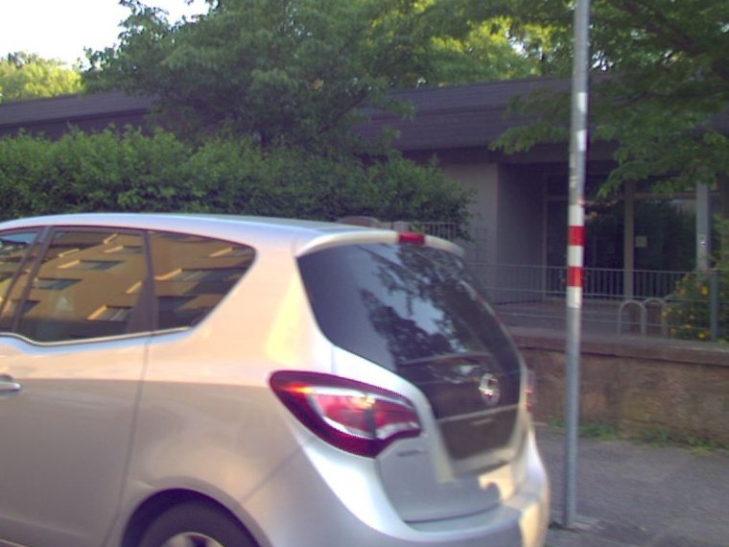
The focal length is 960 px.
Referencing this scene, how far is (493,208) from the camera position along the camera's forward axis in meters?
19.1

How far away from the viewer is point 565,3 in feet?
39.9

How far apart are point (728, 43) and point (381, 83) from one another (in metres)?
4.26

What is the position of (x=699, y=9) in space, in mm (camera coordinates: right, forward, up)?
(3444, 10362, 2694)

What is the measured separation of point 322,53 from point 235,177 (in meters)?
2.30

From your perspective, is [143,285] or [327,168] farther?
[327,168]

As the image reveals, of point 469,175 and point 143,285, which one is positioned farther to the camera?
point 469,175

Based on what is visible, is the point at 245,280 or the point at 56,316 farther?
the point at 56,316

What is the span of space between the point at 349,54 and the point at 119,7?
3576 mm

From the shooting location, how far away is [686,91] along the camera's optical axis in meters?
11.4

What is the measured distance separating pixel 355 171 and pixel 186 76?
289 centimetres

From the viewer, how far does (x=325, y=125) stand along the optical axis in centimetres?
1429

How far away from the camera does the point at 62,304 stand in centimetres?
556

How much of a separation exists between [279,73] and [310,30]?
1445 mm

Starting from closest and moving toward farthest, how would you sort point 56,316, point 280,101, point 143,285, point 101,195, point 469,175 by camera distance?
point 143,285
point 56,316
point 101,195
point 280,101
point 469,175

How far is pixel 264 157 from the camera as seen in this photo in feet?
40.6

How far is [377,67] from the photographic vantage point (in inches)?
554

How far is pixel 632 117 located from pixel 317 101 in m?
4.29

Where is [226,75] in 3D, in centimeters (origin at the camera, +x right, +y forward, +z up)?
(-189, 1285, 264)

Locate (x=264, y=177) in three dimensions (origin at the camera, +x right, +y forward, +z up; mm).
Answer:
(-1239, 11639, 1155)

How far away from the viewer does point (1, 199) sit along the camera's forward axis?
38.2 ft

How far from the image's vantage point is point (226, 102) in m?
13.8

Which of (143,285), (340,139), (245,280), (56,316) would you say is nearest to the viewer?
(245,280)
